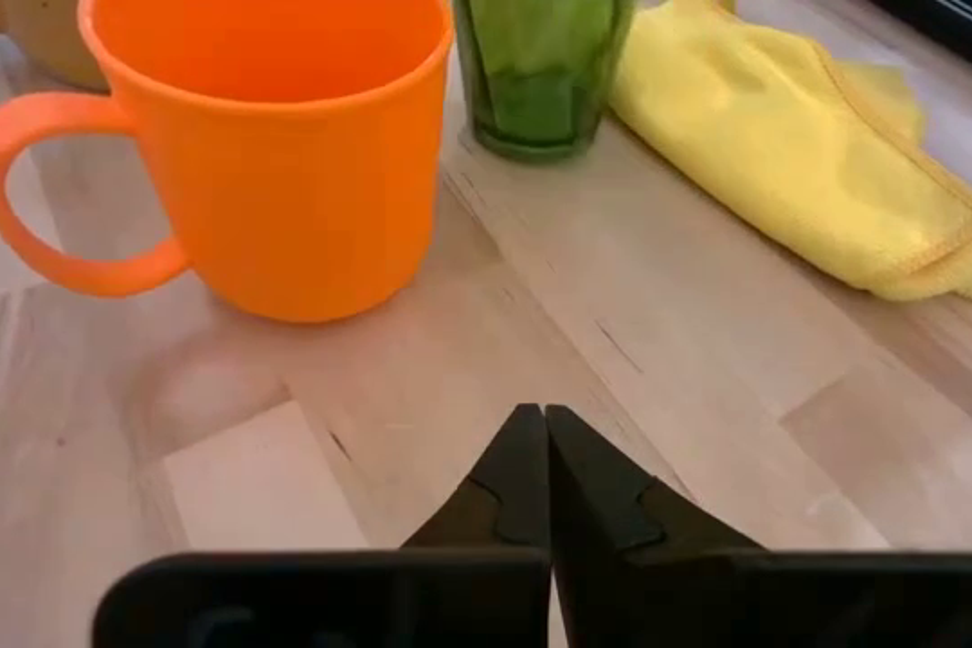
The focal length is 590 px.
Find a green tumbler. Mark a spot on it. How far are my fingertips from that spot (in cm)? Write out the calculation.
Where the fingertips would meet: pixel (553, 427), depth ≈ 10.9 cm
Green tumbler: pixel (539, 45), depth ≈ 22.0 cm
Ahead = object depth - fingertip depth = 22.0 - 10.9 = 11.1 cm
Right of the fingertips ≈ 0.5 cm
Down from the fingertips ≈ -12.5 cm
Total distance = sqrt(ahead^2 + right^2 + down^2) = sqrt(11.1^2 + 0.5^2 + (-12.5)^2) = 16.7 cm
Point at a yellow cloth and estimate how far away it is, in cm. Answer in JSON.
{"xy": [782, 125], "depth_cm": 25.5}
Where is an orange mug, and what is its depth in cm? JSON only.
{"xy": [294, 161], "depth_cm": 13.2}
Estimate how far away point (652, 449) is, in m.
0.19
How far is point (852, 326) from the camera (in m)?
0.23
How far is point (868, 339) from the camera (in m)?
0.23
